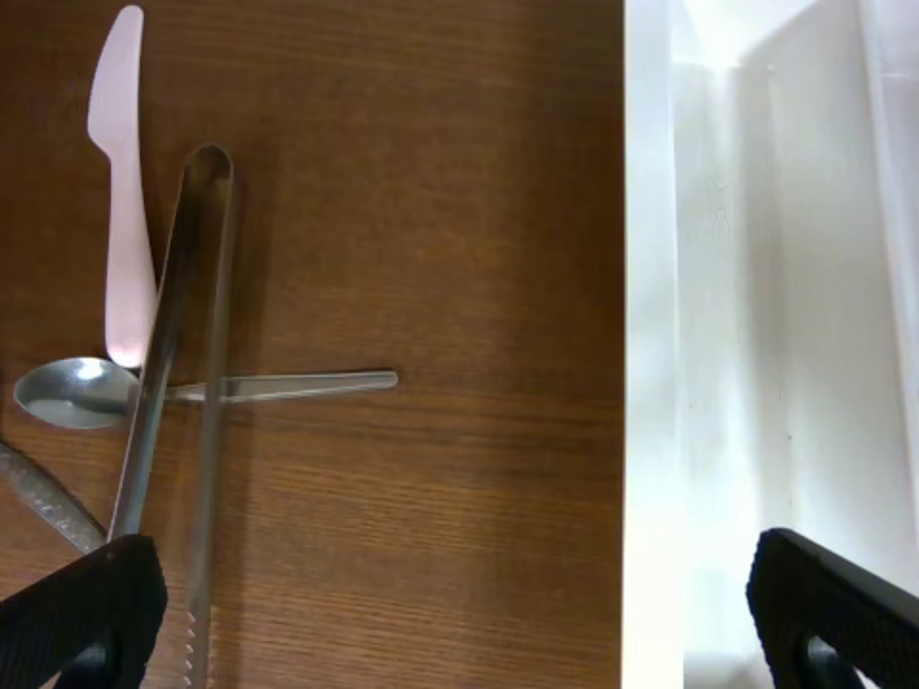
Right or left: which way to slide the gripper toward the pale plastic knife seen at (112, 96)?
left
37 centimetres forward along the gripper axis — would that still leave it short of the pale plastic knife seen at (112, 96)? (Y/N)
N
